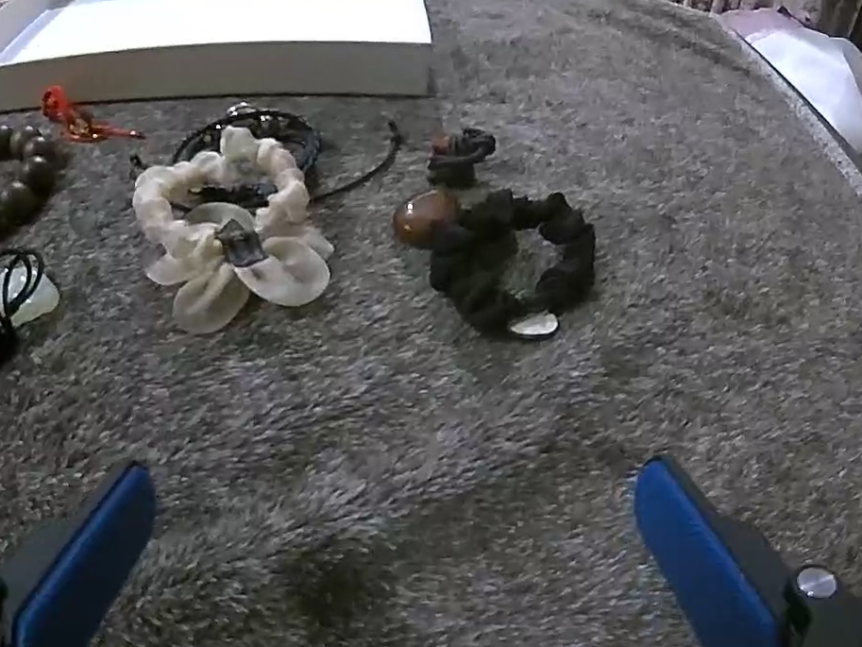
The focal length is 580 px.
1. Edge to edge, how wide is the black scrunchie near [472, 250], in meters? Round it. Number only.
0.05
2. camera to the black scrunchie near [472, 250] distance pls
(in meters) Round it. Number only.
0.22
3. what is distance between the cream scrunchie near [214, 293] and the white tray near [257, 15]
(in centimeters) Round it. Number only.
29
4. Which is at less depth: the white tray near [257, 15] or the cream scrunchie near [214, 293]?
cream scrunchie
